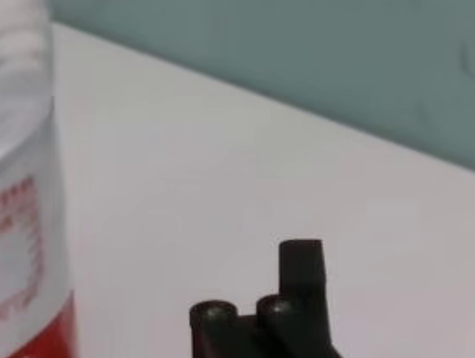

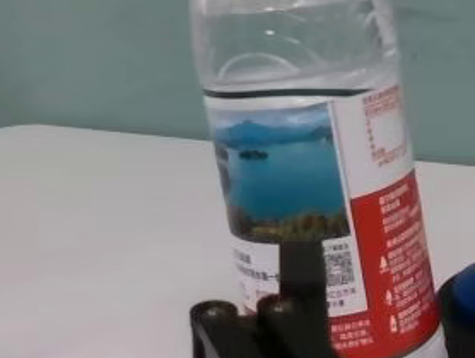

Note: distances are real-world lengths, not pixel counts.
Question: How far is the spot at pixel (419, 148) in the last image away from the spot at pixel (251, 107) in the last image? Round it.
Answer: 0.39 metres

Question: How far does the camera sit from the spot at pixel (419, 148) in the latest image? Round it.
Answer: 0.67 metres

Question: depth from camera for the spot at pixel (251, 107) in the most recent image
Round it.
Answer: 0.30 metres

